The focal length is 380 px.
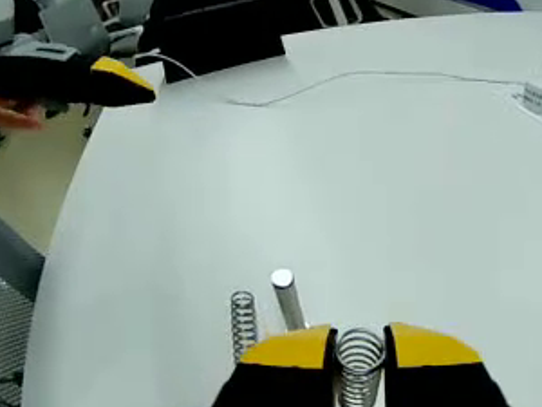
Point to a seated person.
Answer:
(221,0)

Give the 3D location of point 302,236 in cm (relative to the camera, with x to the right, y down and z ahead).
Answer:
(2.5, 2.6, 30.4)

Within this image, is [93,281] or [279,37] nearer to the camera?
[93,281]

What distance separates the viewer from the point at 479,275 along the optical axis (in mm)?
236

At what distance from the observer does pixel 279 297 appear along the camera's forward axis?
0.20 metres

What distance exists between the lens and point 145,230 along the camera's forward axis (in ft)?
1.11

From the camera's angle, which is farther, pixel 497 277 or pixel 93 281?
pixel 93 281

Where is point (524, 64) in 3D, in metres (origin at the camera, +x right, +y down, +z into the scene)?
(0.430, -0.234, 0.515)

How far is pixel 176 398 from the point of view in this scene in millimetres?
211

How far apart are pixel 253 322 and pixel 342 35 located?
0.67 m

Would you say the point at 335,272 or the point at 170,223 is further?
the point at 170,223

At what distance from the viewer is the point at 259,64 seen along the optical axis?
0.66m

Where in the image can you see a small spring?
(358, 360)

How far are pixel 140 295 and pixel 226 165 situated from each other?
0.573 ft

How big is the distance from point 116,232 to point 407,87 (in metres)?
0.41

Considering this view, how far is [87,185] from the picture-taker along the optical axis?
41.8 cm

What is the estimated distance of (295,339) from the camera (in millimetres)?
98

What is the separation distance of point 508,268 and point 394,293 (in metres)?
0.09

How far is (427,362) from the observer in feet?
0.26
